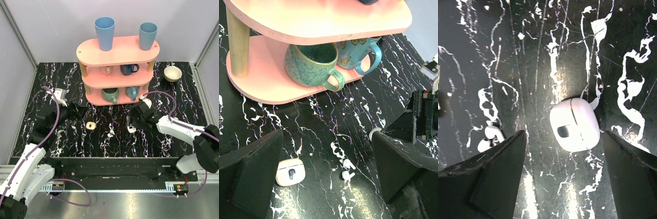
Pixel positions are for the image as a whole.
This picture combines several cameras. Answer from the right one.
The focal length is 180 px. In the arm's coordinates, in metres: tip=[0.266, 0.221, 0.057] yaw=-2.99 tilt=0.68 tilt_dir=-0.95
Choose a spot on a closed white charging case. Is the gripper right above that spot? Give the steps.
Closed white charging case: at (575, 124)
Going straight down, the gripper lands at: (571, 125)
Error right in the picture ≈ 0.003 m
Error up in the picture ≈ 0.002 m
Picture right, in the arm's axes = (cos(yaw), sin(yaw)) = (cos(-2.99), sin(-2.99)) = (-0.989, -0.151)
Picture up, in the arm's axes = (-sin(yaw), cos(yaw)) = (0.151, -0.989)
Move = error right × picture right + error up × picture up = 0.003 × (-0.989, -0.151) + 0.002 × (0.151, -0.989) = (-0.003, -0.002) m
Target = tip + move = (0.266, 0.221) + (-0.003, -0.002) = (0.263, 0.219) m
Distance to move = √((-0.003)² + (-0.002)²) = 0.004 m
Lined up (within 0.02 m)? 0.004 < 0.02, so yes
